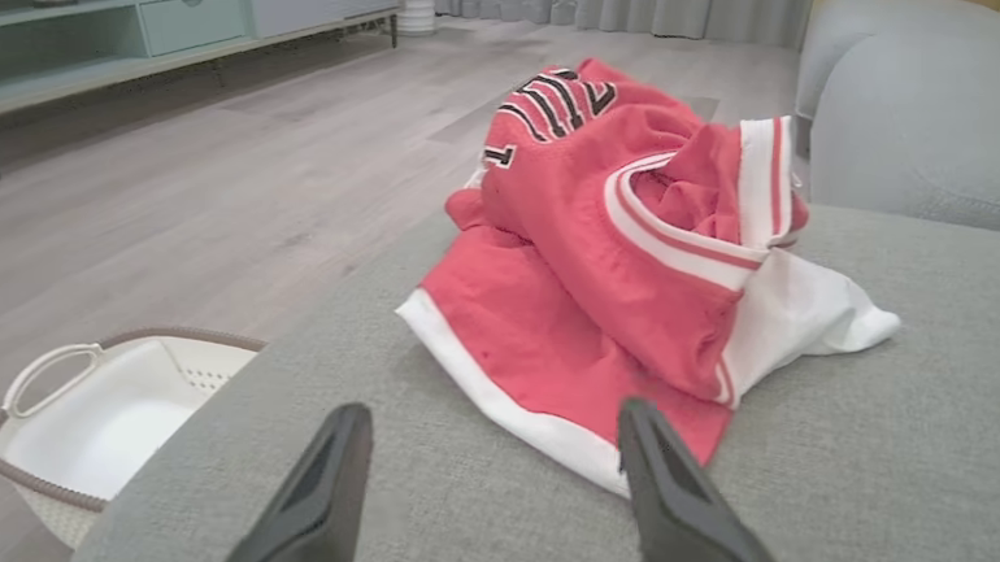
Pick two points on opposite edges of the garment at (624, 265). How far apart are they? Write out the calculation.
True size ≈ 18.0 cm
Edge pixels: (455, 381), (790, 153)
Size in the image = √((790 - 455)² + (381 - 153)²) = 405 px
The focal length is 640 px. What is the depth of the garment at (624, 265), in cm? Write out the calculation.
Depth = focal length · true size / size in the image = 640 · 18.0 / 405 = 28.4 cm
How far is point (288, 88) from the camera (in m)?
2.301
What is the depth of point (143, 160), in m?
1.681
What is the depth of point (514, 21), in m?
3.784
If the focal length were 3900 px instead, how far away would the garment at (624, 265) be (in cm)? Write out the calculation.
Depth = focal length · true size / size in the image = 3900 · 18.0 / 405 = 173.3 cm
